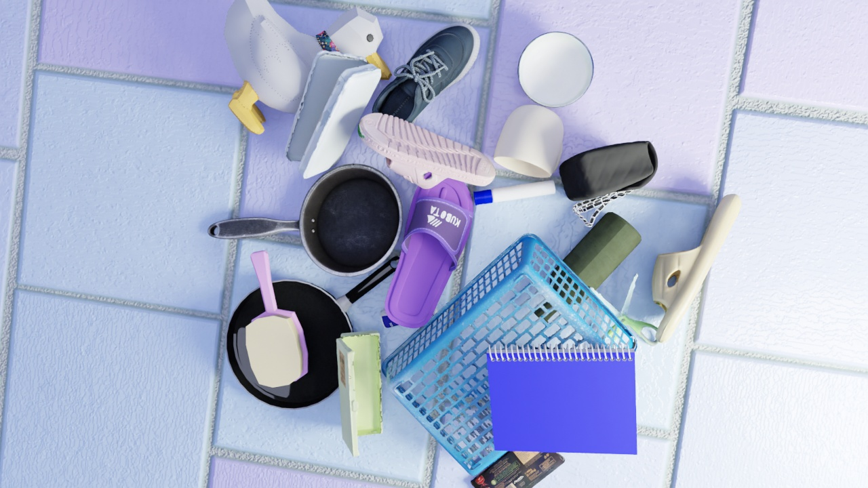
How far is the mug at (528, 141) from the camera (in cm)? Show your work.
Edges: (530, 104), (530, 177)
Real size across the view ≈ 11.6 cm
Size in the image = 177 − 104 = 73 px
Focal length ≈ 620 px
Distance = focal length × real size ÷ size in the image = 620 × 11.6 ÷ 73 = 98.5 cm
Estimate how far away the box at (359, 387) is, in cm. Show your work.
Edges: (350, 333), (357, 456)
Real size across the view ≈ 20.6 cm
Size in the image = √((357 − 350)² + (456 − 333)²) = 123 px
Distance = focal length × real size ÷ size in the image = 620 × 20.6 ÷ 123 = 103.8 cm
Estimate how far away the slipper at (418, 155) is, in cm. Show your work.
Edges: (358, 123), (493, 180)
Real size across the view ≈ 23.2 cm
Size in the image = √((493 − 358)² + (180 − 123)²) = 147 px
Distance = focal length × real size ÷ size in the image = 620 × 23.2 ÷ 147 = 97.9 cm
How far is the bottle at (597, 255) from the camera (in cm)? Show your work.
Edges: (628, 222), (578, 277)
Real size across the view ≈ 12.1 cm
Size in the image = √((628 − 578)² + (277 − 222)²) = 74 px
Distance = focal length × real size ÷ size in the image = 620 × 12.1 ÷ 74 = 101.4 cm
